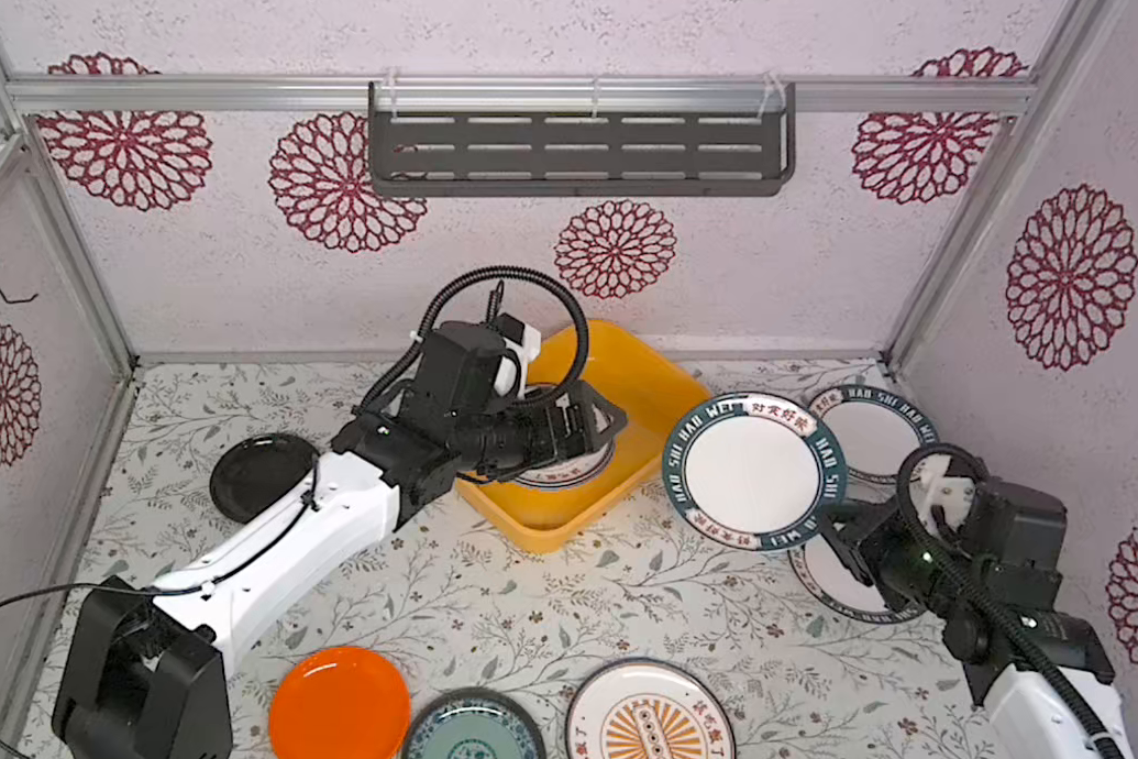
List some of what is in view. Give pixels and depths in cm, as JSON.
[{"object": "sunburst plate", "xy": [647, 743], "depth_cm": 87.0}, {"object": "orange plate", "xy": [338, 715], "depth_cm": 87.5}]
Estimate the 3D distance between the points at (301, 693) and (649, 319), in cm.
74.3
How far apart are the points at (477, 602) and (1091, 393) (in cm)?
73.2
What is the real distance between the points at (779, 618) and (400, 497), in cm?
58.6
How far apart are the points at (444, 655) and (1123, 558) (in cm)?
73.5
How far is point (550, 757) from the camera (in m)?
0.864
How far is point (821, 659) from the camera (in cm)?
94.0
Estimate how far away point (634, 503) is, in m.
1.085
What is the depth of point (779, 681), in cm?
92.3
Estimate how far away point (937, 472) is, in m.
0.748
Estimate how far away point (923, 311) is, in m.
1.196
